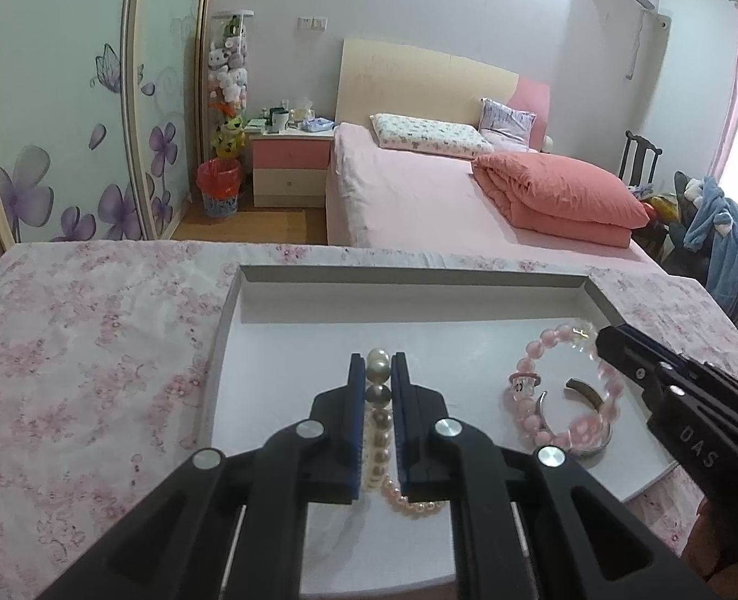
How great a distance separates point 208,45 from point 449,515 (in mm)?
2189

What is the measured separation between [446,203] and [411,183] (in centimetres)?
18.3

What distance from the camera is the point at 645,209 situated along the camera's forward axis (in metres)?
1.62

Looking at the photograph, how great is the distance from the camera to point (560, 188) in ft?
3.34

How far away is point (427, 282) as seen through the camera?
264 mm

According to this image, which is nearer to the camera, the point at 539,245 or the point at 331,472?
the point at 331,472

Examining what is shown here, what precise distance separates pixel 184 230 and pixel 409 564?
187.9 centimetres

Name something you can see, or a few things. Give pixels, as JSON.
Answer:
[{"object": "pearl strand", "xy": [378, 421]}, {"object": "silver bangle", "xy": [590, 407]}, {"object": "pink bracelet", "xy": [565, 390]}]

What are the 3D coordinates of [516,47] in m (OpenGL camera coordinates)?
(0.990, 1.688, -1.623)

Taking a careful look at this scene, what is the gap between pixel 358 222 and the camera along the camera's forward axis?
3.348 ft

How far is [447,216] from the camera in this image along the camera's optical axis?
111.2 cm

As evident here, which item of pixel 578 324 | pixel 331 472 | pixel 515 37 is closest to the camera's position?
pixel 331 472

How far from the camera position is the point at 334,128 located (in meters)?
1.78

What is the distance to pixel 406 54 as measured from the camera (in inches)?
63.24

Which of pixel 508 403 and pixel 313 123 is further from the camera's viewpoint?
pixel 313 123

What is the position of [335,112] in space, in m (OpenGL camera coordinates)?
(-0.217, 1.157, -1.842)

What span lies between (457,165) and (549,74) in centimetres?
127.0

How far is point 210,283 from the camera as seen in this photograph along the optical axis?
0.856 feet
